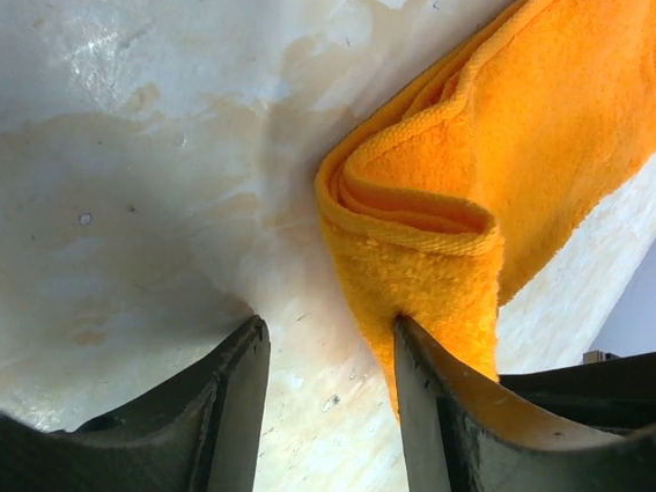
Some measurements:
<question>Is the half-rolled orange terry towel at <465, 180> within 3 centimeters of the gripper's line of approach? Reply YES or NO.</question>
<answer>NO</answer>
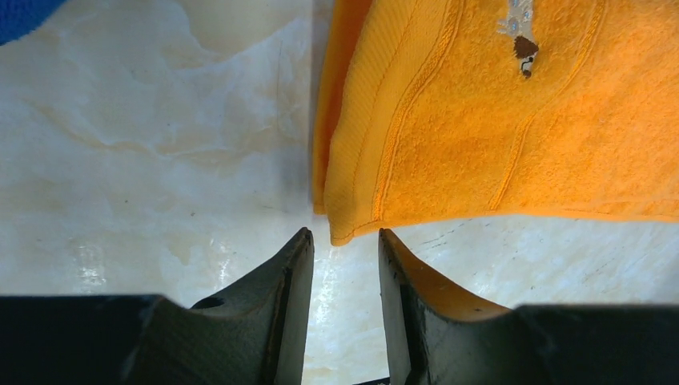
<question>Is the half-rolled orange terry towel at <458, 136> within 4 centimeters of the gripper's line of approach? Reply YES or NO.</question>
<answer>NO</answer>
